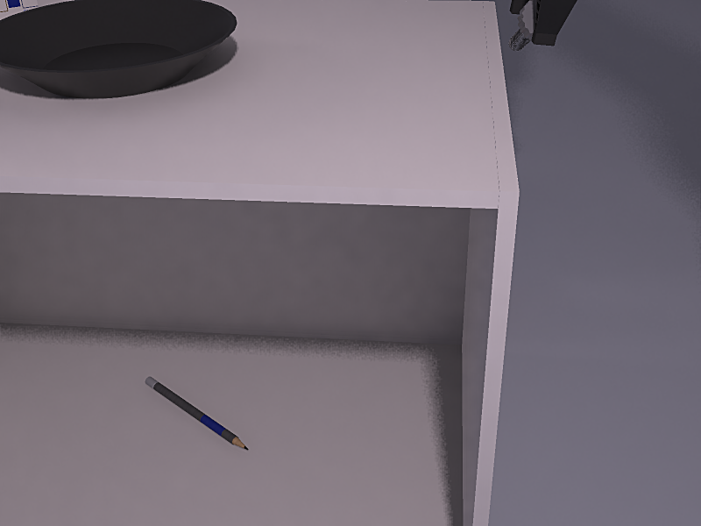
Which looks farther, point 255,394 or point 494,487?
point 255,394

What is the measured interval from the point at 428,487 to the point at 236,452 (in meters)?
0.148

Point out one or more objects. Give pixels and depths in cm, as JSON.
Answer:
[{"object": "pen", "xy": [194, 412], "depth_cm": 69.4}, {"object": "plate", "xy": [111, 44], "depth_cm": 53.6}]

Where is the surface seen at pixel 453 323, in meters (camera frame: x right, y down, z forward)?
(0.090, 0.052, 0.762)

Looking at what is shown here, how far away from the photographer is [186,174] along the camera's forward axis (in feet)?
1.275

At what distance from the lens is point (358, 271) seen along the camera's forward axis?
29.29 inches

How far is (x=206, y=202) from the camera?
0.724 m

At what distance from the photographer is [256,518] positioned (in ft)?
1.998

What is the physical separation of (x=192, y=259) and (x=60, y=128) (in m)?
0.326

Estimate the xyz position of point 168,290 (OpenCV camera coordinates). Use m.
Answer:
(-0.161, 0.024, 0.775)

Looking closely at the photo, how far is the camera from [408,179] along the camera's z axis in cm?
38.0

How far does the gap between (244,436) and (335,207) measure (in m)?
0.196

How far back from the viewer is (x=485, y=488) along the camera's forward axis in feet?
1.508

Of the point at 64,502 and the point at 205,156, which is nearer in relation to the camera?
the point at 205,156

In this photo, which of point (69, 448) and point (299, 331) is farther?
point (299, 331)

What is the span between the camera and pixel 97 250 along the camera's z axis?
0.761m

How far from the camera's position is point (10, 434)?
68.6cm

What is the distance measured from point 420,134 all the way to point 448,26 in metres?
0.175
